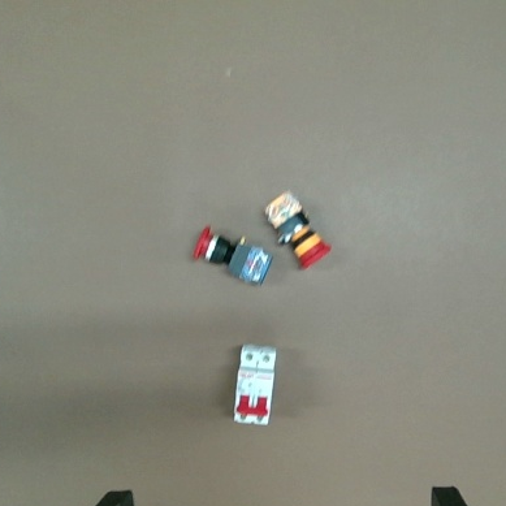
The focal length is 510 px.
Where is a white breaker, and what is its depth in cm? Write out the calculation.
Location: (254, 389)
Edges: (237, 383), (272, 386)
Span in the image = sqrt((272 - 237)^2 + (386 - 383)^2) = 35 px
True span ≈ 3.5 cm
Depth = focal length * true span / span in the image = 510 * 3.5 / 35 = 51.0 cm
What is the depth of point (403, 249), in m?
0.56
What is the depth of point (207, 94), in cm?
52.7
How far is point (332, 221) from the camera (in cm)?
55.2
